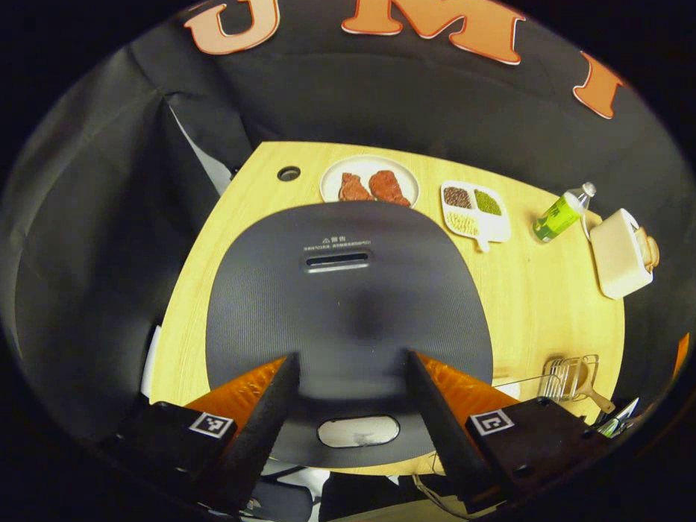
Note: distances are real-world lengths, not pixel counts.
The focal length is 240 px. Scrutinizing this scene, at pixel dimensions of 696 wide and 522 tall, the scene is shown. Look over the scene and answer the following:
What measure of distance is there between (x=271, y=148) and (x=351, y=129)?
0.740ft

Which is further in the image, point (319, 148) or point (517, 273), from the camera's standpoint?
point (319, 148)

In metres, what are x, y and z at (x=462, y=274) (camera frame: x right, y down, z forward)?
(0.097, 0.012, 0.185)

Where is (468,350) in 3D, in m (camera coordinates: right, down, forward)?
(0.092, 0.076, 0.152)

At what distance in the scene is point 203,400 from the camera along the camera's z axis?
0.080 meters

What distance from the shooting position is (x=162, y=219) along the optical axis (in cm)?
65.5

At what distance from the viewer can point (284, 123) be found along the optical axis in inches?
23.10

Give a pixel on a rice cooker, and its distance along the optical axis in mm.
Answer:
(346, 306), 170 mm

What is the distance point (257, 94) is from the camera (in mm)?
480

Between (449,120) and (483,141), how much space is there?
0.112m

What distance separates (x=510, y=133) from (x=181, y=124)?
3.357 ft

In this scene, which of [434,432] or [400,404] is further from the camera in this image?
[400,404]

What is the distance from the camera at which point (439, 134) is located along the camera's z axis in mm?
499

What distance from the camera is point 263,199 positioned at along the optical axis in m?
0.470

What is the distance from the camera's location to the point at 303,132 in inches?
24.05

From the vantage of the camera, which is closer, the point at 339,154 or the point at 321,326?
the point at 321,326

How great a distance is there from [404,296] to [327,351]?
0.073 metres

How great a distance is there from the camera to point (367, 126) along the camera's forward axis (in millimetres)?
541
